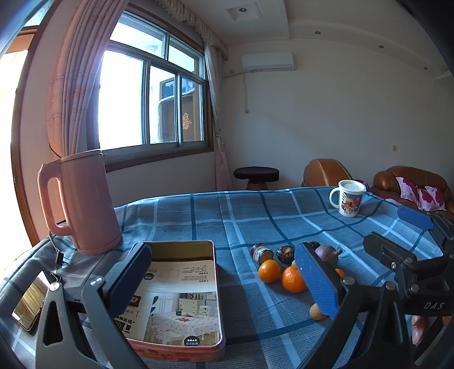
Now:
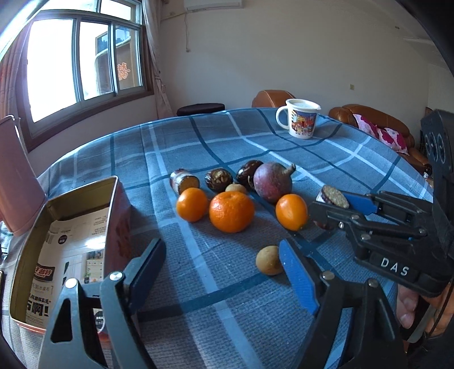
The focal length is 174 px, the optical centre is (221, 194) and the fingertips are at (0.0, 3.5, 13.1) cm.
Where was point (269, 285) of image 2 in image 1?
[315, 326]
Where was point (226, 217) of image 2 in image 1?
[294, 282]
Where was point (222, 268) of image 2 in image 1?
[287, 314]
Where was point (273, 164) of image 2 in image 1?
[327, 247]
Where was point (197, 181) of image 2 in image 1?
[272, 254]
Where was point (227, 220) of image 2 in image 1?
[295, 284]
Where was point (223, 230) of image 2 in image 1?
[289, 290]
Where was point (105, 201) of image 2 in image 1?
[193, 256]
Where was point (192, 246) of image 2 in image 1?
[268, 299]
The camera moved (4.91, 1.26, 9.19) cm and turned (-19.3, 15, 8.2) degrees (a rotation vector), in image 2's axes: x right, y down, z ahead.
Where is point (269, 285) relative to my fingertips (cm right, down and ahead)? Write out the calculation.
Same point in image 1: (315, 326)
Lens distortion: too large to triangulate
Depth by eye ≈ 13.0 cm
Right of the camera ≈ 4.1 cm
Down from the camera ≈ 7.8 cm
From the fingertips = (right, down, depth) - fingertips = (4.1, 7.8, 13.0) - (0.0, 3.5, 13.1) = (4.1, 4.3, -0.1) cm
Would closing now pinch that exact spot? no
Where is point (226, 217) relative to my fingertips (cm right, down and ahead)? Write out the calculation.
Same point in image 1: (294, 282)
Lens distortion: too large to triangulate
Depth by eye ≈ 16.4 cm
Right of the camera = (x - centre x) · depth / focal length = (226 - 221) · 16.4 / 174 = 0.5 cm
Down from the camera = (y - centre y) · depth / focal length = (217 - 194) · 16.4 / 174 = 2.2 cm
From the fingertips = (right, down, depth) - fingertips = (0.5, 2.2, 16.4) - (0.0, 3.5, 13.1) = (0.5, -1.3, 3.3) cm
Would closing now pinch that exact spot? no
